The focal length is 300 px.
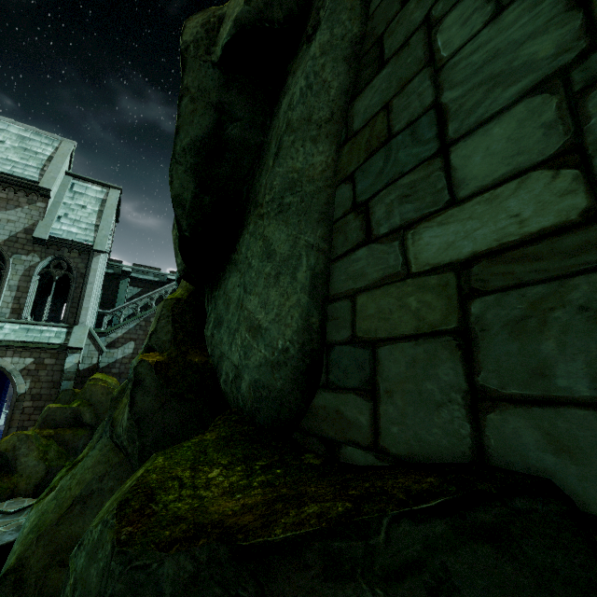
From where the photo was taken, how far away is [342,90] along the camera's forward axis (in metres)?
3.44

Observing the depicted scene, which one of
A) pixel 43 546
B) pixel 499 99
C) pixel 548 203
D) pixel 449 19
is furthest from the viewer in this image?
pixel 43 546

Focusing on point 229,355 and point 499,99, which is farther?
point 229,355

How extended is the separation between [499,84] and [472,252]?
1.10 metres

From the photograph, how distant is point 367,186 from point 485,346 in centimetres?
181

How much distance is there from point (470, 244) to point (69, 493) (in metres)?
9.03

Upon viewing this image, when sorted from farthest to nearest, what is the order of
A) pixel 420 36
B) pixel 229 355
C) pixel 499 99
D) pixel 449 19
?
1. pixel 229 355
2. pixel 420 36
3. pixel 449 19
4. pixel 499 99

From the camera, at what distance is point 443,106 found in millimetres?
2256

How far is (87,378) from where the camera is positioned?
18531 mm

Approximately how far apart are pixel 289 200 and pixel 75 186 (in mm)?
25413

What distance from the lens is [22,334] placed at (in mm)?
16875

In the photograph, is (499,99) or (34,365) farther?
(34,365)

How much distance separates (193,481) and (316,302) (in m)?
1.91

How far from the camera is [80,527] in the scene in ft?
20.2

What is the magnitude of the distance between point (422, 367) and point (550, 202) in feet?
3.90

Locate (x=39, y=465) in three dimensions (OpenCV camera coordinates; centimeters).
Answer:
(-1029, 666, 1187)

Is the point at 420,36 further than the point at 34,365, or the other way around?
the point at 34,365

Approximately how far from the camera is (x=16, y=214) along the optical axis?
1834cm

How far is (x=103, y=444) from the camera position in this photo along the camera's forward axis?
23.2 ft

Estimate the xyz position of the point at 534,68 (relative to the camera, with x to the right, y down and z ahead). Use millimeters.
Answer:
(1382, -1344, 1744)

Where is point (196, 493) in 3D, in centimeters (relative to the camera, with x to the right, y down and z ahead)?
(-74, 142, 217)

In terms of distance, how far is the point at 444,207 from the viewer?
83.0 inches

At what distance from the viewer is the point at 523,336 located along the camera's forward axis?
158cm
